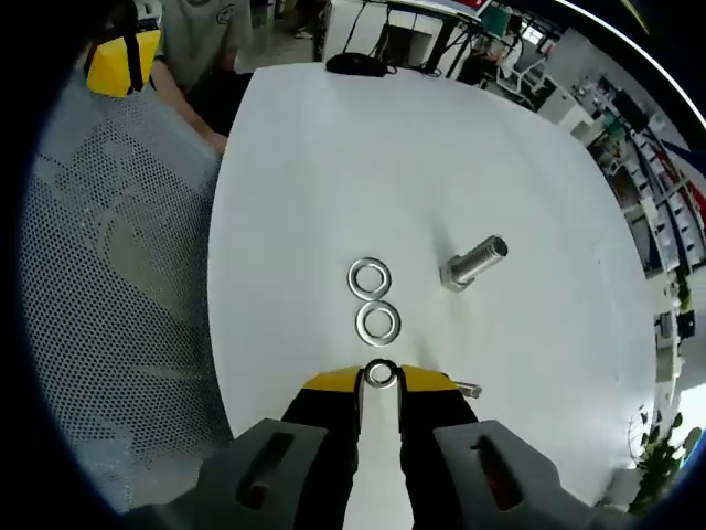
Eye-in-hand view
1. Taking depth into account, what's the distance between the surface at column 295, row 243 and the surface at column 317, row 92?
25.8 centimetres
2. Ranking the surface at column 483, row 183 and the surface at column 234, row 357 by distance from the camera, which comes out farther?
The surface at column 483, row 183
3. Work out which of the surface at column 295, row 243 and the surface at column 439, row 215 is closer to the camera.
The surface at column 295, row 243
